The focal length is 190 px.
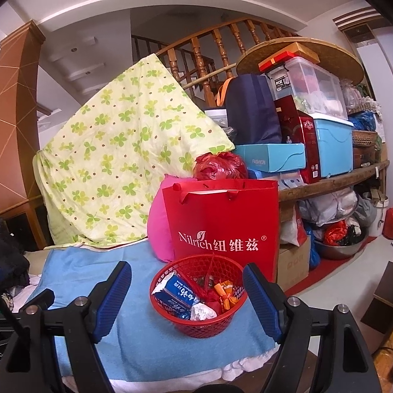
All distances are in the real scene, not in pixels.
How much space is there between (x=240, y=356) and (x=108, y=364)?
0.342 m

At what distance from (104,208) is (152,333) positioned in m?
1.015

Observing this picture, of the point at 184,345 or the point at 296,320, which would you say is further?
the point at 184,345

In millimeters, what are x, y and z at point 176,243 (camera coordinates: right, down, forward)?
(-67, 158, 611)

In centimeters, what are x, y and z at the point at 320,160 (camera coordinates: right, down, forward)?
(60.5, -19.0, 75.6)

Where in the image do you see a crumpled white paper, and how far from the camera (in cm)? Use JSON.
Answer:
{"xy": [204, 311], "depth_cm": 31.2}

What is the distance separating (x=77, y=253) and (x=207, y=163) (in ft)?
2.789

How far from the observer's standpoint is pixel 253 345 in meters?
0.351

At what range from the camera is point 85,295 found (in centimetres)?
56.6

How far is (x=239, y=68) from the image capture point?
108.2 centimetres

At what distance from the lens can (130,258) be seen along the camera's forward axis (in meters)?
0.835

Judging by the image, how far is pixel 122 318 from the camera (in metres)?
0.444

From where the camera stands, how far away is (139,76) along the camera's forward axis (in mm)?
1171

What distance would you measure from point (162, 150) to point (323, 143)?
857mm

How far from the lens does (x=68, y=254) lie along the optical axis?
83.1 centimetres

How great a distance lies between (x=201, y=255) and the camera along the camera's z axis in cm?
51.5

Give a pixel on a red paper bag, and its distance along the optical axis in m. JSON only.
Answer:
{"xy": [225, 224], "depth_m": 0.471}

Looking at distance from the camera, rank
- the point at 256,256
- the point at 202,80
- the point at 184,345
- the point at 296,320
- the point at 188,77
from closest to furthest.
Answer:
the point at 296,320, the point at 184,345, the point at 256,256, the point at 202,80, the point at 188,77

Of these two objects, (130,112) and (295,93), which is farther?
(130,112)

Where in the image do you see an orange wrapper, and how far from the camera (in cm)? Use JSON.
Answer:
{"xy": [227, 295], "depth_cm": 38.5}

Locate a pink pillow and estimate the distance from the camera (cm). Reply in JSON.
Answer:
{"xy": [158, 230], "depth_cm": 76.9}

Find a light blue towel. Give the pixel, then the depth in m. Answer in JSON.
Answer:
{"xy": [146, 342], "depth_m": 0.362}
